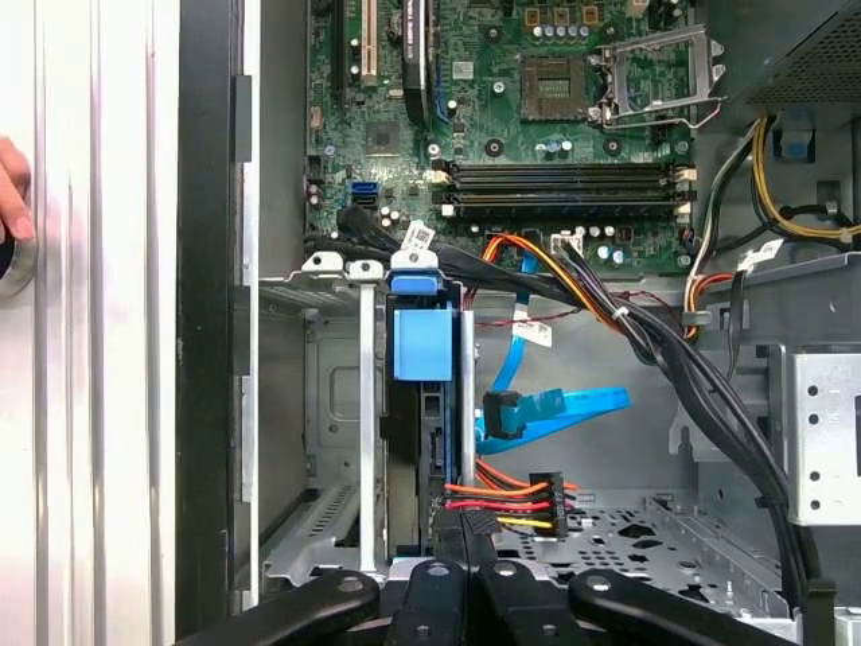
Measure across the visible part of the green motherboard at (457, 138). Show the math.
Actual size: about 24.2 cm
Edge pixels: (308, 138), (690, 138)
Apparent size = 690 - 308 = 382 px
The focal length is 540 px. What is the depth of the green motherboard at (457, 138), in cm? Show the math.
Distance from the camera = focal length * actual size / apparent size = 540 * 24.2 / 382 = 34.2 cm
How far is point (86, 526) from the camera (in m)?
0.361
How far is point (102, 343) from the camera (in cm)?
36.4
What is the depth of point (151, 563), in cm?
35.9
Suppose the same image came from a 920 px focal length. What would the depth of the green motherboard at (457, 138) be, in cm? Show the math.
Distance from the camera = focal length * actual size / apparent size = 920 * 24.2 / 382 = 58.3 cm
